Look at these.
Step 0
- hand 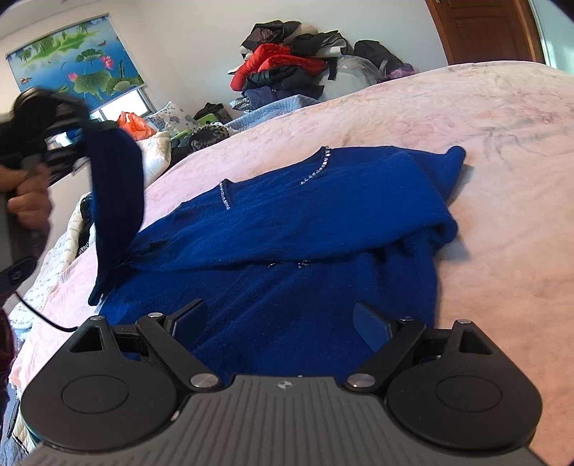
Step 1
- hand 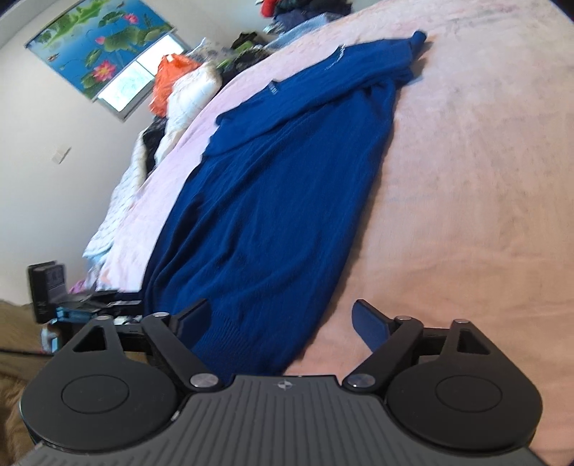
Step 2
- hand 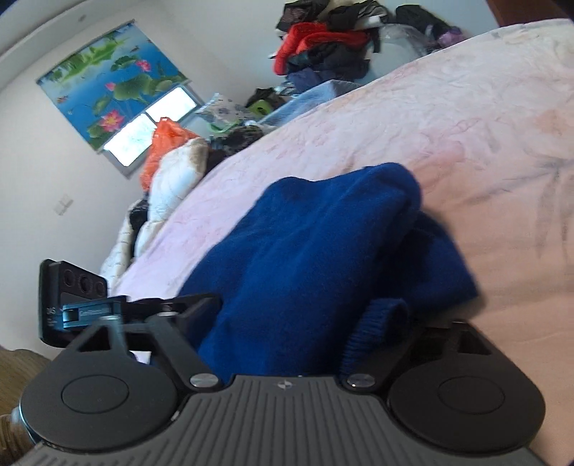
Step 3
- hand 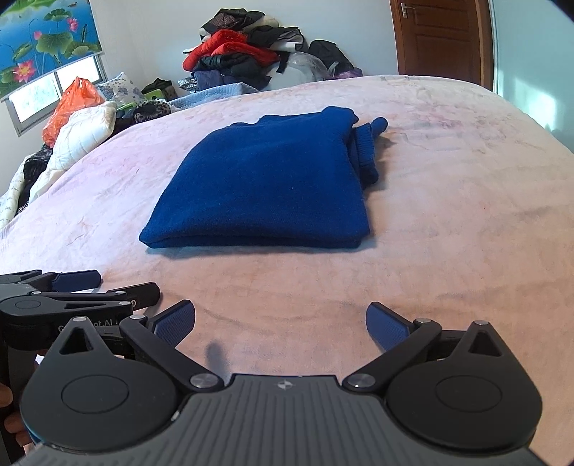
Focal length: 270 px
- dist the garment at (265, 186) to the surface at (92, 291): 198 mm
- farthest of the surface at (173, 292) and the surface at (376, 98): the surface at (376, 98)
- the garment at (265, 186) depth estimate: 222 mm
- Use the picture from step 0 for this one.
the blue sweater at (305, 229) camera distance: 236 mm
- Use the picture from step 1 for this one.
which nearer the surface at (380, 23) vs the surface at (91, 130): the surface at (380, 23)
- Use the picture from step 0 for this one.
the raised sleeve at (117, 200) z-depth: 267 mm
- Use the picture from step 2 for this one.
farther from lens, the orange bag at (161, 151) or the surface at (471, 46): the orange bag at (161, 151)
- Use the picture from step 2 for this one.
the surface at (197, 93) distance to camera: 2428 mm
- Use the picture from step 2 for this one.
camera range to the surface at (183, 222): 639 mm
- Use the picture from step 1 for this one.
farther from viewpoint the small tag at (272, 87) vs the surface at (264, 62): the surface at (264, 62)
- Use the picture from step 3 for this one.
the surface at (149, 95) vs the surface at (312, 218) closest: the surface at (312, 218)
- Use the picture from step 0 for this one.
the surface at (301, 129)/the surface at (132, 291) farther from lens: the surface at (301, 129)
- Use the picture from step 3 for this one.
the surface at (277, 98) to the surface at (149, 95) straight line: 2418 mm
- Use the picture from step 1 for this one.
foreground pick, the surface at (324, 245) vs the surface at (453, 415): the surface at (453, 415)
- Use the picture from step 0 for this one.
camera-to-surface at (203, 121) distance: 2466 mm
